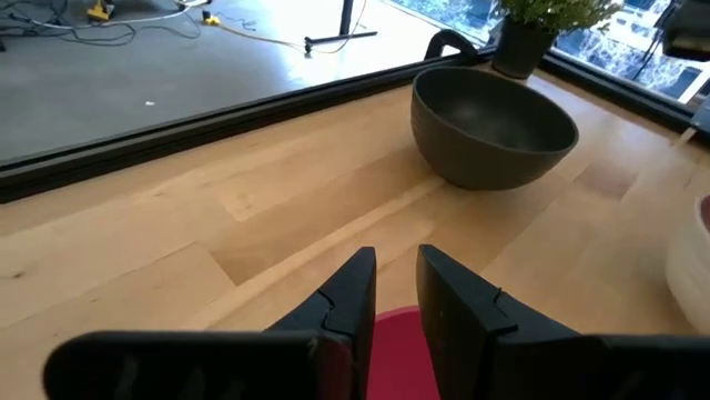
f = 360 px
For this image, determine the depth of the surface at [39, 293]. 202 mm
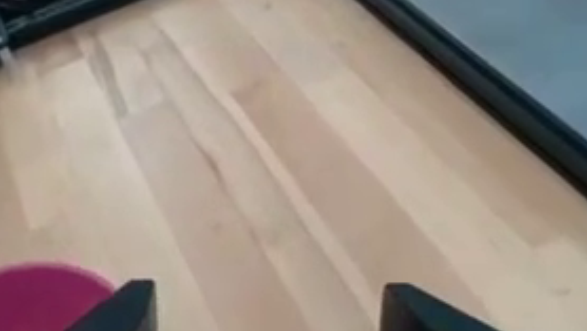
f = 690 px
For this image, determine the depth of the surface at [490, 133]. 498 mm
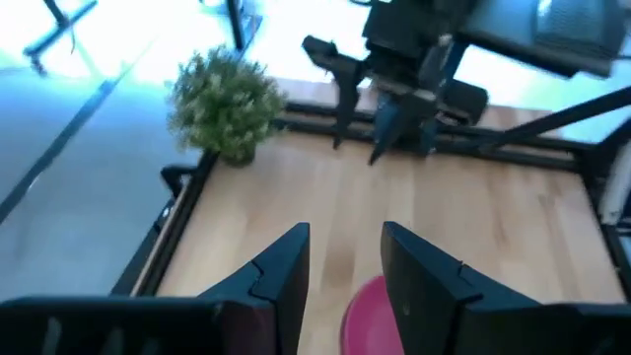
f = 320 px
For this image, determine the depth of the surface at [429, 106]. 330 mm
